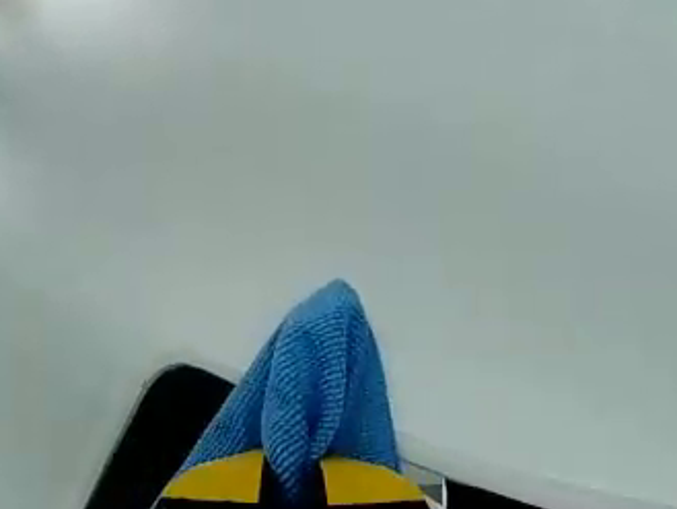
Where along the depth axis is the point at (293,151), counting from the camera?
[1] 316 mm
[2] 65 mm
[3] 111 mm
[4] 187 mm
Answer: [4] 187 mm
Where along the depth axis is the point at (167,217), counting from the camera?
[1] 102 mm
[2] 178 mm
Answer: [2] 178 mm
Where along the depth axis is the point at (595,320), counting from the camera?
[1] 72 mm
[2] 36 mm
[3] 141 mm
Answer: [3] 141 mm
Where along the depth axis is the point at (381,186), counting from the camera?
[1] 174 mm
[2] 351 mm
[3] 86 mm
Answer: [1] 174 mm
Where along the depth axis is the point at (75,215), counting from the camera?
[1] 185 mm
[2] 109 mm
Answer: [1] 185 mm
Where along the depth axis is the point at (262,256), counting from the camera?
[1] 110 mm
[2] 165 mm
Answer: [2] 165 mm
